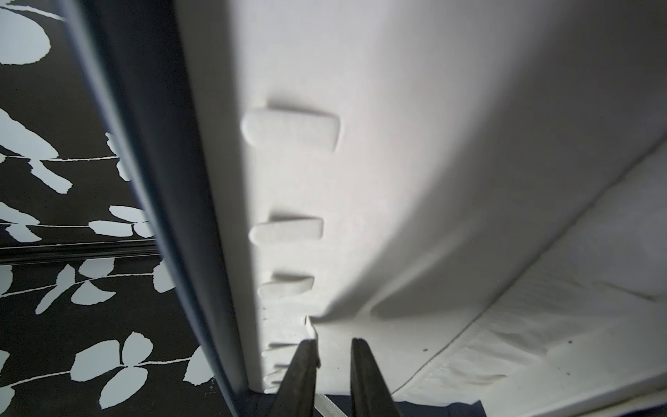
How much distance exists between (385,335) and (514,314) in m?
0.05

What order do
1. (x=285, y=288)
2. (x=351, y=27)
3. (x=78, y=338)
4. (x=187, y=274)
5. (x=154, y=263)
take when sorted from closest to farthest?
(x=351, y=27), (x=187, y=274), (x=285, y=288), (x=78, y=338), (x=154, y=263)

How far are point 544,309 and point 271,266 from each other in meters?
0.10

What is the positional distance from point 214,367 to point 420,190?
3.91 inches

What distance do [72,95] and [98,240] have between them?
41.8 centimetres

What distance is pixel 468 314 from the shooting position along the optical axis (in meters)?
0.10

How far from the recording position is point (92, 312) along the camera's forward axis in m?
0.57

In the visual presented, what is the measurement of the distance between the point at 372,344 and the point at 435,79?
11.3 cm

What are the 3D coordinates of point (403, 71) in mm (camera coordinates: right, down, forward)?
(13, -24, 42)

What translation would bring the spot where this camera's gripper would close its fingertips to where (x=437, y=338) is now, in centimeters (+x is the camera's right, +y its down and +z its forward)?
(5.2, 0.6, 1.9)

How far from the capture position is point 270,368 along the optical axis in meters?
0.13

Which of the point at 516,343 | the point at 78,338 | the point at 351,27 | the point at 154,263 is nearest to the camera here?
the point at 351,27

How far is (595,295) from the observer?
0.272 feet

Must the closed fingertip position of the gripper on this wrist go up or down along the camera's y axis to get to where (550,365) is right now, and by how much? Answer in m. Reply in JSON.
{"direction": "down", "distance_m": 0.019}

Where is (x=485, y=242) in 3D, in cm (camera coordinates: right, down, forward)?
(4.8, 0.8, 7.2)

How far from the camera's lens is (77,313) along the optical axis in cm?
56.4

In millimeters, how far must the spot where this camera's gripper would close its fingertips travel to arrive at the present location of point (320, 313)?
13

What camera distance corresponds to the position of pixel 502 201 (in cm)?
6.2

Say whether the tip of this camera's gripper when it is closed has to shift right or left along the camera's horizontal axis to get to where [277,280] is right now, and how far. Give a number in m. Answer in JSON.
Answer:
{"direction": "left", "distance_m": 0.019}

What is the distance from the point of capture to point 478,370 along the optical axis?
133 mm

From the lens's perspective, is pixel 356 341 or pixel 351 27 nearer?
pixel 351 27

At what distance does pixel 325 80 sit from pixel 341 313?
0.08 meters

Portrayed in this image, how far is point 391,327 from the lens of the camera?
10.6 cm

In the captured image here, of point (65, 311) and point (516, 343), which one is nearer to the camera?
point (516, 343)

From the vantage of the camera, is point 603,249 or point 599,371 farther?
point 599,371

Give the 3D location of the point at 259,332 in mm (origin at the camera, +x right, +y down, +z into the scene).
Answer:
(-32, 49, 104)

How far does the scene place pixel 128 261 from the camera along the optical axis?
650 millimetres
